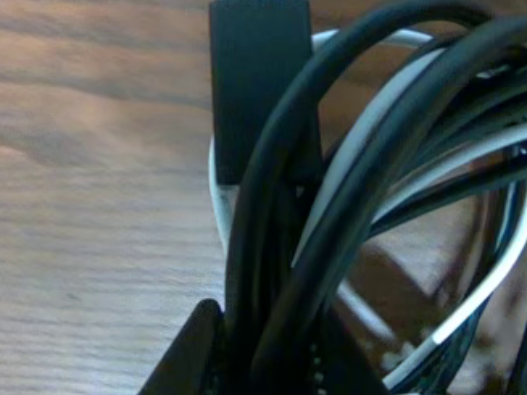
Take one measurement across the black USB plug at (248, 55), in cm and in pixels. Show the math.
Real size ≈ 1.8 cm
Endpoints: (211, 57), (309, 53)
Size in pixels = √((309 - 211)² + (57 - 53)²) = 98 px
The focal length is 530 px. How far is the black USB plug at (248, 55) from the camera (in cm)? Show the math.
Distance = focal length · real size / size in pixels = 530 · 1.8 / 98 = 9.7 cm
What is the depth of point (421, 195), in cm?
11.9
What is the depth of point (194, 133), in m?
0.147
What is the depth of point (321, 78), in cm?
9.2
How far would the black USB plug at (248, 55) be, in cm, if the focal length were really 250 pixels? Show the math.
Distance = focal length · real size / size in pixels = 250 · 1.8 / 98 = 4.6 cm
